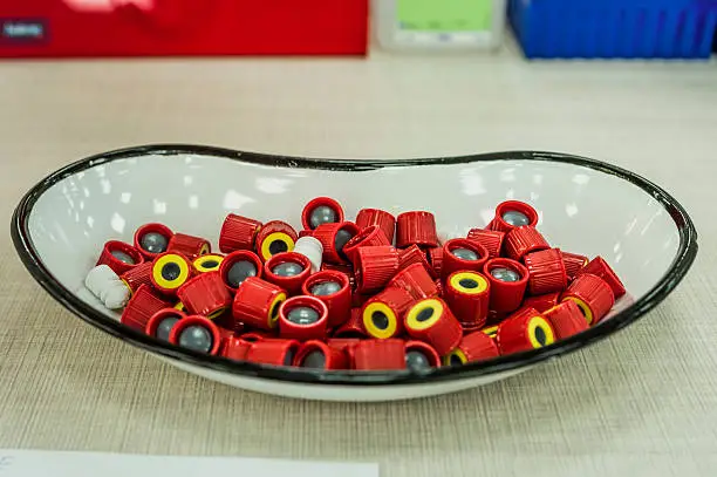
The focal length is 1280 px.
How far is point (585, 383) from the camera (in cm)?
43.9
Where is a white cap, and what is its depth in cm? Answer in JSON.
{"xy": [107, 287], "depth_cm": 45.3}
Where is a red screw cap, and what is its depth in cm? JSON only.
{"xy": [469, 298], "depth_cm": 43.3}
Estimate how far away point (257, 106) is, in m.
0.661
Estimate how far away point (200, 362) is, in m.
0.388
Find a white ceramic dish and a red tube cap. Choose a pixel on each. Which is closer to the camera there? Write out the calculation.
White ceramic dish: pixel (391, 188), depth: about 50.5 cm
Red tube cap: pixel (302, 319), depth: about 42.4 cm
Compare the depths: 42.4 < 50.5
Closer: red tube cap
